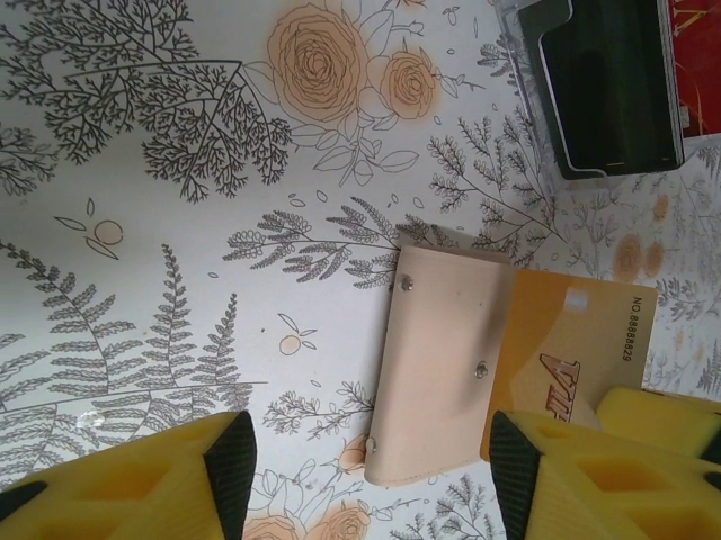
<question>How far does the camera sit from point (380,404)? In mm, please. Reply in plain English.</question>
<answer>Measured from the camera, point (380,404) is 188 mm away.</answer>
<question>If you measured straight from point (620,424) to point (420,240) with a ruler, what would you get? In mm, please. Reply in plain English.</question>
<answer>As the crow flies, point (620,424) to point (420,240) is 105 mm.</answer>
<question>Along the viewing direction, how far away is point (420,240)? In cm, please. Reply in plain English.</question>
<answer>The range from the camera to point (420,240) is 19.7 cm.</answer>
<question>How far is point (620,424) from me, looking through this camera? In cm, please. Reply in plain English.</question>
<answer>Seen from the camera, point (620,424) lies at a depth of 15.7 cm.</answer>
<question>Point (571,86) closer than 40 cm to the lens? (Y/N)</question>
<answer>Y</answer>
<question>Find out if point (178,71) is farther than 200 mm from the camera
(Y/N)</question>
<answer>N</answer>
